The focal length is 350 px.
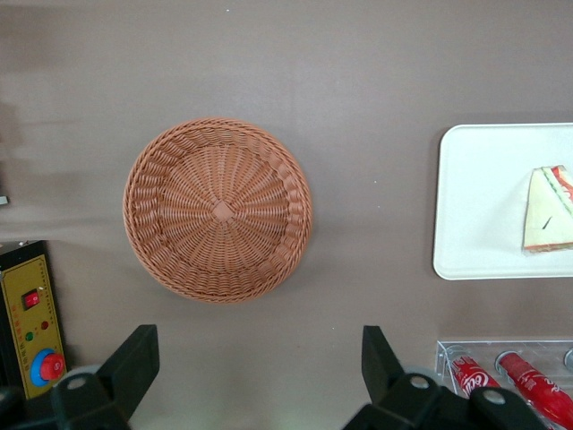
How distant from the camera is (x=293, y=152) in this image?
576 millimetres

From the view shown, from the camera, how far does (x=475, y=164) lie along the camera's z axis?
1.903 ft

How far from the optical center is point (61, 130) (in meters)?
0.567

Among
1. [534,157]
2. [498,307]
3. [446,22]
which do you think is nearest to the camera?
[446,22]

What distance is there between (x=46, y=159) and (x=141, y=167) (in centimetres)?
18.9

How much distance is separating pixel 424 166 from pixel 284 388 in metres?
0.483

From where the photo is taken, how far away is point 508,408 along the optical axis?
91 millimetres

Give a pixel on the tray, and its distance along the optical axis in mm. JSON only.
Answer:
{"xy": [474, 196], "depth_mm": 590}

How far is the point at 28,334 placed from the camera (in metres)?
0.542

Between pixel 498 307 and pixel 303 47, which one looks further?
pixel 498 307

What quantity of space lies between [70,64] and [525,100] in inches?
28.98

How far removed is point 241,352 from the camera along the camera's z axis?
646 mm

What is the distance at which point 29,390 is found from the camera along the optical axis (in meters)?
0.539

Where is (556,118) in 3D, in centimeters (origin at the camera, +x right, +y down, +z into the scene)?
(44.0, -16.6, 56.9)

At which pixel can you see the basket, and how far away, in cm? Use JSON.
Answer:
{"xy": [218, 210], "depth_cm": 58.1}

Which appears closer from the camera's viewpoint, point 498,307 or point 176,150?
point 176,150

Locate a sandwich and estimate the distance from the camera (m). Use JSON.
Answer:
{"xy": [548, 210], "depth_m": 0.553}

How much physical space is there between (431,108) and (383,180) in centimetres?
13.7

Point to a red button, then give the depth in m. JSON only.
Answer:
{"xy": [32, 298], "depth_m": 0.557}

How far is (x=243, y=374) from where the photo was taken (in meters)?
0.656

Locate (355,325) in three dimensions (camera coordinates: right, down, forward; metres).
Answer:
(0.123, 0.195, 0.638)
